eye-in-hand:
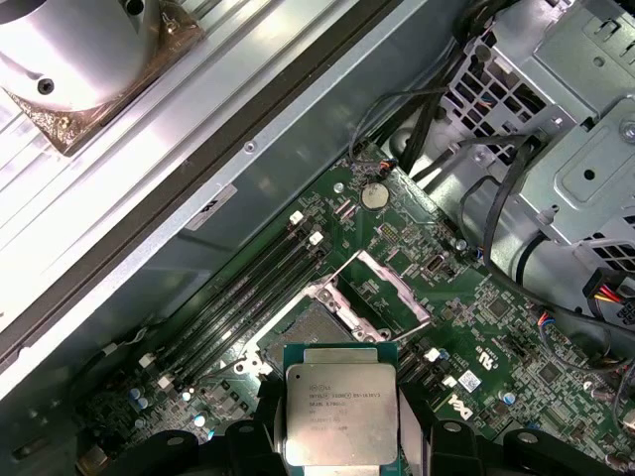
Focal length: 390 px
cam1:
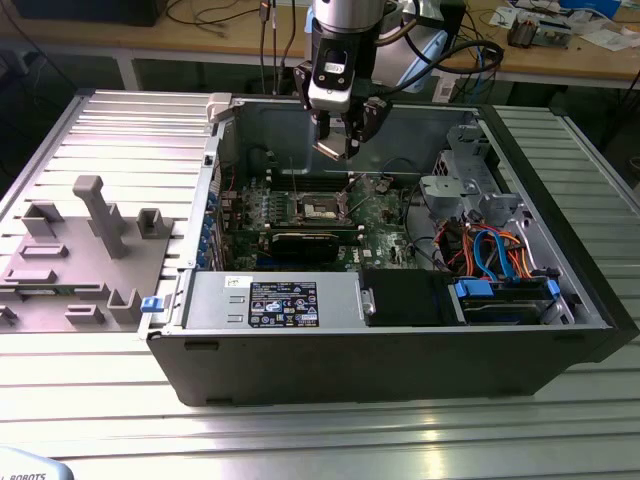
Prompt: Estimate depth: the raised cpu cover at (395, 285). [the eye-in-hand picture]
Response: 292 mm

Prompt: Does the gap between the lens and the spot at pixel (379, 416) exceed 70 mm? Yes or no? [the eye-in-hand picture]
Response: Yes

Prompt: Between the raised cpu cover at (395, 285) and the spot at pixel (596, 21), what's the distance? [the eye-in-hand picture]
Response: 200 mm

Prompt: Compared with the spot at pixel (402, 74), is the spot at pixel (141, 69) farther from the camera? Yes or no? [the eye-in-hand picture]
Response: Yes

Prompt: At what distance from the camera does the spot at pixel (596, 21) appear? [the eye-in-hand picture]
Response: 222 mm

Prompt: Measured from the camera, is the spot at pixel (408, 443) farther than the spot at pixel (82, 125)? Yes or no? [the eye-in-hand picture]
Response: No

